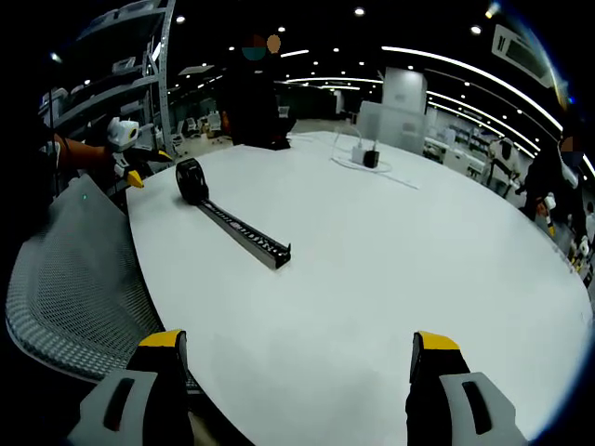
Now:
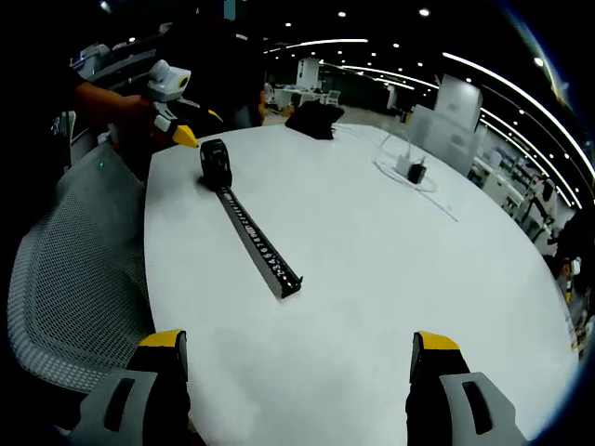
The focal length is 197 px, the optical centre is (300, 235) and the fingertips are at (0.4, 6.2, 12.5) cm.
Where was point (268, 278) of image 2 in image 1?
[259, 256]
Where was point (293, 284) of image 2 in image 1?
[283, 253]
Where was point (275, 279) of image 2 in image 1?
[267, 255]
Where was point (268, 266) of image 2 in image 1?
[257, 246]
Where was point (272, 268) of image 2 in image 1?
[262, 246]
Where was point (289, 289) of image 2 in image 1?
[281, 260]
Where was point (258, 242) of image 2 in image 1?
[245, 231]
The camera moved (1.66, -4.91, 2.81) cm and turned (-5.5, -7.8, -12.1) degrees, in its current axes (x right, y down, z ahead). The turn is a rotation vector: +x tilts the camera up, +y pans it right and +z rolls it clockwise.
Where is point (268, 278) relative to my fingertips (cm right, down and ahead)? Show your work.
Same point in image 1: (259, 256)
Lens distortion: small
With the camera's turn undone = (259, 256) rotated by (5.5, 7.8, 12.1) degrees = (285, 231)
Disparity in y = 231 - 278 = -47 px
Pixels from centre = 231 - 235 = -4 px
Depth = (focal length * move down - pixels from centre * move ahead) / disparity = (197 * (-4.91) - (-4) * 2.81) / (-47) = (-967.27 - (-11.24)) / (-47) = -956.03 / (-47) = 20.3 cm
Right of the camera = (x - centre x) * depth / focal length = (268 - 300) * 20.3 / 197 = -3.3 cm
Down from the camera = (y - centre y) * depth / focal length = (278 - 235) * 20.3 / 197 = 4.4 cm
From the fingertips = (right, down, depth) - fingertips = (-3.3, 4.4, 20.3) - (0.4, 6.2, 12.5) = (-3.7, -1.8, 7.8) cm
Would the fingertips close on that exact spot? no
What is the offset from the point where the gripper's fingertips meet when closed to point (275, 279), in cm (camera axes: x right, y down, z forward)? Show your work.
Same point in image 1: (267, 255)
Lens distortion: small
With the camera's turn undone = (267, 255) rotated by (5.5, 7.8, 12.1) degrees = (293, 232)
Disparity in y = 232 - 279 = -47 px
Pixels from centre = 232 - 235 = -3 px
Depth = (focal length * move down - pixels from centre * move ahead) / disparity = (197 * (-4.91) - (-3) * 2.81) / (-47) = (-967.27 - (-8.43)) / (-47) = -958.84 / (-47) = 20.4 cm
Right of the camera = (x - centre x) * depth / focal length = (275 - 300) * 20.4 / 197 = -2.6 cm
Down from the camera = (y - centre y) * depth / focal length = (279 - 235) * 20.4 / 197 = 4.6 cm
From the fingertips = (right, down, depth) - fingertips = (-2.6, 4.6, 20.4) - (0.4, 6.2, 12.5) = (-3.0, -1.6, 7.9) cm
Would the fingertips close on that exact spot? no
